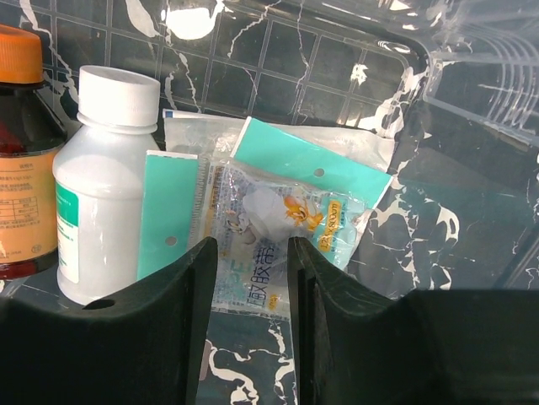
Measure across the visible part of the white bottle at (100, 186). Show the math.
Physical size ≈ 3.2 cm
Opposite edges: (56, 179), (142, 193)
Size in pixels = sqrt((142 - 56)^2 + (193 - 179)^2) = 87 px
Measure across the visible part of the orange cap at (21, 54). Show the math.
Physical size ≈ 2.1 cm
Opposite edges: (21, 29), (21, 83)
Size in pixels = 83 - 29 = 54 px
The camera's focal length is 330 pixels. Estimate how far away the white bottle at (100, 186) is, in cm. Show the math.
Distance = focal length * physical size / size in pixels = 330 * 3.2 / 87 = 12.1 cm
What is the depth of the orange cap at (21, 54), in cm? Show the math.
Distance = focal length * physical size / size in pixels = 330 * 2.1 / 54 = 12.8 cm
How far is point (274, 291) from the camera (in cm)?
15.7
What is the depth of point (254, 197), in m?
0.14
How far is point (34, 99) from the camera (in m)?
0.13
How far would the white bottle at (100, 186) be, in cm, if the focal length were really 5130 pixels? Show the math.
Distance = focal length * physical size / size in pixels = 5130 * 3.2 / 87 = 188.7 cm
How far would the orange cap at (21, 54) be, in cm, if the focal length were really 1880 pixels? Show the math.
Distance = focal length * physical size / size in pixels = 1880 * 2.1 / 54 = 73.1 cm
